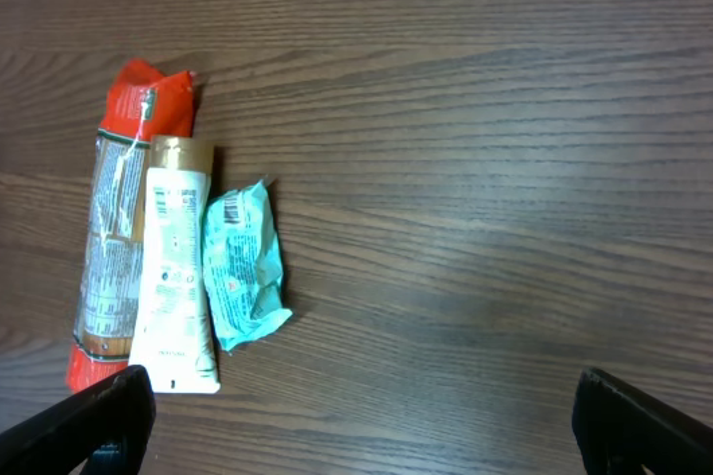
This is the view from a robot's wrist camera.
how much further does the gripper need to advance to be level with the orange packet
Measure in cm. Tell me briefly. Answer: 25.3 centimetres along the approach axis.
how much to nudge the hand left or right for the cream tube @ (176,265)
Measure in cm. Tell me briefly. Answer: 14.5 centimetres to the left to line up with the cream tube @ (176,265).
Quick check: fingertips to the teal sachet, along the approach axis, how far (cm)? Tell me briefly. Answer: It's 22.2 centimetres.
